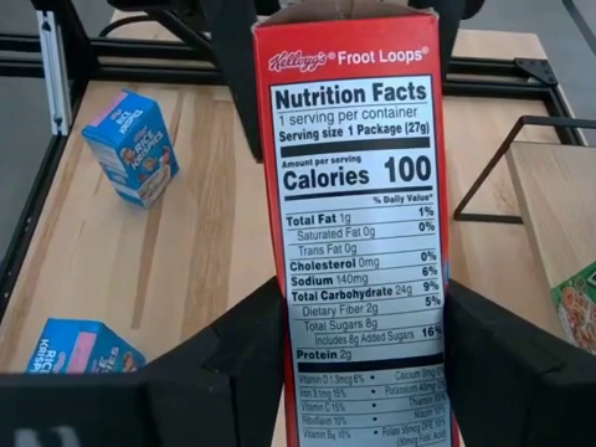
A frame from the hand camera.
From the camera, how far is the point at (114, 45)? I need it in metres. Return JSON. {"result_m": 0.639}
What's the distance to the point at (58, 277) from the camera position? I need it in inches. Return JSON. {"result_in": 18.5}
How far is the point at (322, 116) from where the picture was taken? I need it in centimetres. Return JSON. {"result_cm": 9.0}
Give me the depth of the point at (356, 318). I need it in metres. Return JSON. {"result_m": 0.092}
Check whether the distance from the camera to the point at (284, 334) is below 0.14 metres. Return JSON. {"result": true}
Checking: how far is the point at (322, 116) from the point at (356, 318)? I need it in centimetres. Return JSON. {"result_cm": 4.7}
